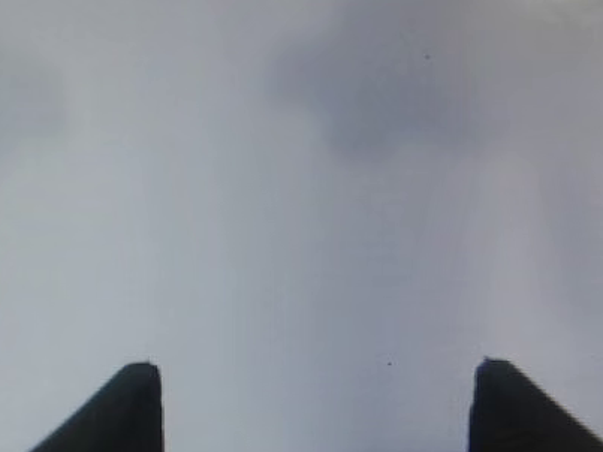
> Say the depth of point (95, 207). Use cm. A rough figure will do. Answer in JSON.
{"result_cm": 27}
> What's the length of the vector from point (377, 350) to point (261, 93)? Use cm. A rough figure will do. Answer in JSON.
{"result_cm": 11}
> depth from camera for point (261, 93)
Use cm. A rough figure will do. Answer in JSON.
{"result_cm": 28}
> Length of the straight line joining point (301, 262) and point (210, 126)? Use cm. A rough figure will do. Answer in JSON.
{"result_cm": 6}
